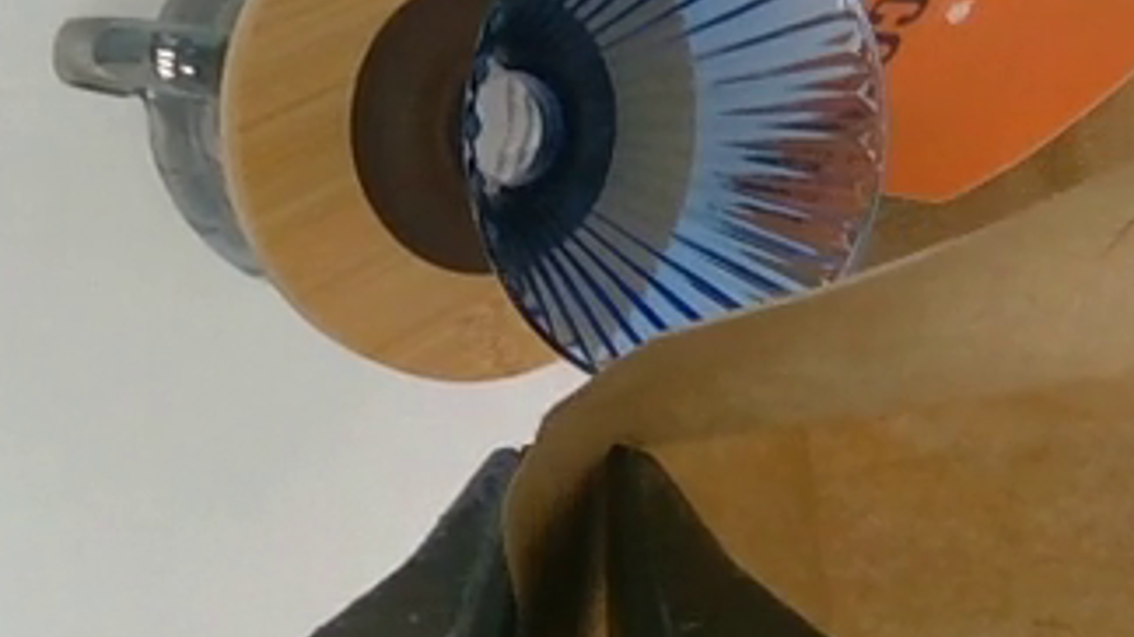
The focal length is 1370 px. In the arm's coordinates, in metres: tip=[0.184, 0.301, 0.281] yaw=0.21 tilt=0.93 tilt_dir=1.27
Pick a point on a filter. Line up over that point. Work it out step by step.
Filter: at (1090, 624)
Going straight down, the gripper lands at: (41, 283)
Offset right in the picture ≈ 0.045 m
Offset up in the picture ≈ -0.018 m
Picture right, in the arm's axes = (cos(yaw), sin(yaw)) = (cos(0.21), sin(0.21)) = (0.978, 0.208)
Picture up, in the arm's axes = (-sin(yaw), cos(yaw)) = (-0.208, 0.978)
Move = offset right × picture right + offset up × picture up = 0.045 × (0.978, 0.208) + (-0.018) × (-0.208, 0.978) = (0.048, -0.008) m
New position = tip + move = (0.184, 0.301) + (0.048, -0.008) = (0.232, 0.293) m
Distance to move = √(0.048² + (-0.008)²) = 0.049 m
Lined up before the move (within 0.02 m)? 0.049 ≥ 0.02, so no
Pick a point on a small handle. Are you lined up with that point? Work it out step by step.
Small handle: at (103, 54)
Going straight down, the gripper lands at: (41, 283)
Offset right in the picture ≈ 0.003 m
Offset up in the picture ≈ 0.057 m
Picture right, in the arm's axes = (cos(yaw), sin(yaw)) = (cos(0.21), sin(0.21)) = (0.978, 0.208)
Picture up, in the arm's axes = (-sin(yaw), cos(yaw)) = (-0.208, 0.978)
Move = offset right × picture right + offset up × picture up = 0.003 × (0.978, 0.208) + 0.057 × (-0.208, 0.978) = (-0.009, 0.056) m
New position = tip + move = (0.184, 0.301) + (-0.009, 0.056) = (0.175, 0.357) m
Distance to move = √((-0.009)² + 0.056²) = 0.057 m
Lined up (within 0.02 m)? 0.057 ≥ 0.02, so no
